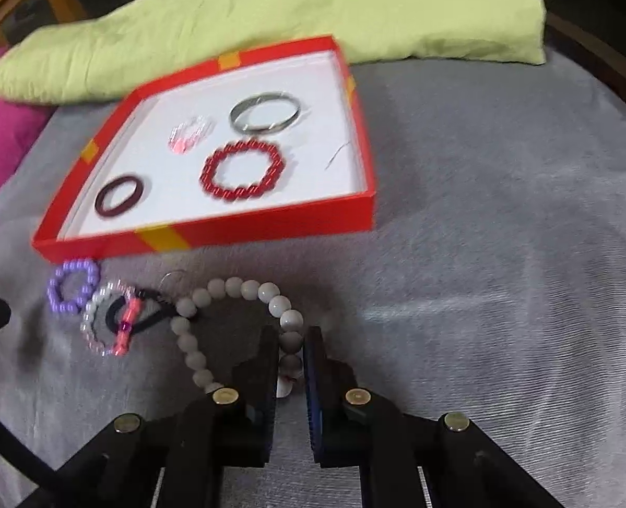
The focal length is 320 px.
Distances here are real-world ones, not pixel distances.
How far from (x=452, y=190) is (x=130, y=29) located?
49.6 centimetres

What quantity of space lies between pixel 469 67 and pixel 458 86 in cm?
7.1

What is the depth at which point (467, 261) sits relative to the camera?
0.16 metres

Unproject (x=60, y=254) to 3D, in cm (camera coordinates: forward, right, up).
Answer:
(19.4, -19.6, -0.1)

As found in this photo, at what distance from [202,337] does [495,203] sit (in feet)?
0.63

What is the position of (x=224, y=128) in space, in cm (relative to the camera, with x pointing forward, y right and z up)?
(26.3, -7.7, 11.3)

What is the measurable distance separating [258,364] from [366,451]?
46 mm

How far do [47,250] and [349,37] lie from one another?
37.6 cm

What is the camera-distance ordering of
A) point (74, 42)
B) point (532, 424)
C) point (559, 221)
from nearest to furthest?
point (532, 424), point (559, 221), point (74, 42)

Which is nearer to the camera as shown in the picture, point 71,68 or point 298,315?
point 298,315

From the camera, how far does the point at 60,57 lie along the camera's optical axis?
0.30m

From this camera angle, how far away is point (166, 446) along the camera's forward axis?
66mm

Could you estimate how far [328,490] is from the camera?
4.27 inches

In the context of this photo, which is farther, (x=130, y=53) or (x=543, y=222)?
(x=130, y=53)

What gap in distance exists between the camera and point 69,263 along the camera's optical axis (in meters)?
0.20

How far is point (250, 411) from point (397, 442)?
0.129 feet

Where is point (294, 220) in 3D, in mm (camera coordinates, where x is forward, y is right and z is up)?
(172, -10, 18)

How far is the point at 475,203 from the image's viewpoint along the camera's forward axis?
183 millimetres

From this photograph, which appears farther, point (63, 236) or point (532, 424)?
point (63, 236)

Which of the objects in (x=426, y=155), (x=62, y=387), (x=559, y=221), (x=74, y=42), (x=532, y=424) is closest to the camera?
(x=532, y=424)

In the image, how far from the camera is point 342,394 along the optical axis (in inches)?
3.33

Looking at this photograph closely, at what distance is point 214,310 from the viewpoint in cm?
16.5

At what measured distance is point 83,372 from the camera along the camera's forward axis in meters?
0.15
